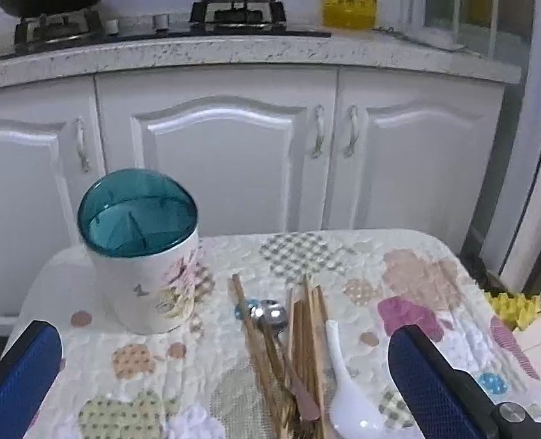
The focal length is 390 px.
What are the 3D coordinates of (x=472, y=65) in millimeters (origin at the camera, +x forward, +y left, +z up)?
(723, -444, 327)

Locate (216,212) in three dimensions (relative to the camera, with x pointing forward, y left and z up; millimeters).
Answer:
(809, 110, 14)

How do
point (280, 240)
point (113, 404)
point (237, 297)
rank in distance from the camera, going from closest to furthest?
1. point (113, 404)
2. point (237, 297)
3. point (280, 240)

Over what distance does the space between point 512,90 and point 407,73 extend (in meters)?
0.330

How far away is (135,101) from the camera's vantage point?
65.2 cm

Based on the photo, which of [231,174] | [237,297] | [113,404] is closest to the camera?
[113,404]

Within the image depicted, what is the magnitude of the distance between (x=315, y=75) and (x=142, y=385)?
0.594m

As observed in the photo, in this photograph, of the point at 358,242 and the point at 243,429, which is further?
the point at 358,242

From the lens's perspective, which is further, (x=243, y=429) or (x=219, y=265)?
(x=219, y=265)

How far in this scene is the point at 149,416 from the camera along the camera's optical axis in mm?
310

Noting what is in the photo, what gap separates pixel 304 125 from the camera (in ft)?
2.454

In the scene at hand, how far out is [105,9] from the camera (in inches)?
39.61

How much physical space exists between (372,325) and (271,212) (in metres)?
0.444

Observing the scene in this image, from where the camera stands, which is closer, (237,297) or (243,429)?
(243,429)

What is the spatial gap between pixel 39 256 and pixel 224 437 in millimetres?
679

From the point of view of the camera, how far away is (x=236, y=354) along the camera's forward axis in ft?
1.263

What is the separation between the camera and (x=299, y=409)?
1.037 ft

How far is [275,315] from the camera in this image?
41.6 centimetres

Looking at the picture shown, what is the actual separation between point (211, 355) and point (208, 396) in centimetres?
5.2

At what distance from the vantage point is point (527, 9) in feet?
2.289

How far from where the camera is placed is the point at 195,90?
26.30 inches

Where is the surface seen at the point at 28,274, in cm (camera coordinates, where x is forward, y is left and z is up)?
(79.0, 56.2, -12.9)

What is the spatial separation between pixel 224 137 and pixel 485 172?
0.673m
